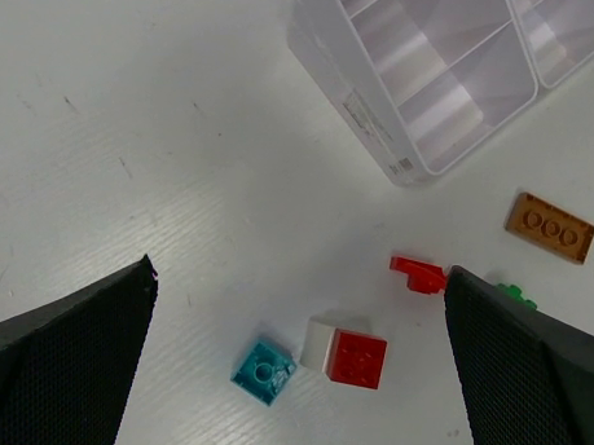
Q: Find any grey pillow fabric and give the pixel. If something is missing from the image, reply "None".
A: None
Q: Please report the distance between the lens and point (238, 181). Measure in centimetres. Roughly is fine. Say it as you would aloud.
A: thirty-six centimetres
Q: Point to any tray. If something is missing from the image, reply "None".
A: (461, 25)
